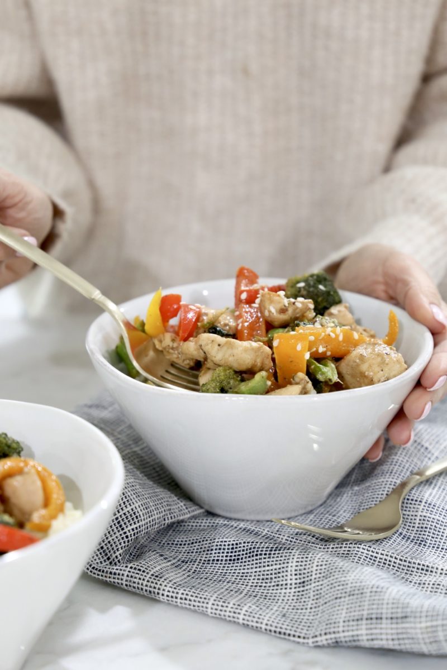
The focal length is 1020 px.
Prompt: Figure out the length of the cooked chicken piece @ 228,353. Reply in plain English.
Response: My estimate is 44 millimetres.

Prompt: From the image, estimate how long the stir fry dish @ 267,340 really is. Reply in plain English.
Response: About 143 millimetres, I think.

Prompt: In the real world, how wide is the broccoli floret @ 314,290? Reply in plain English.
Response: It's about 31 millimetres across.

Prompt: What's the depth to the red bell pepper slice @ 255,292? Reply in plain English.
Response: 554 millimetres, roughly.

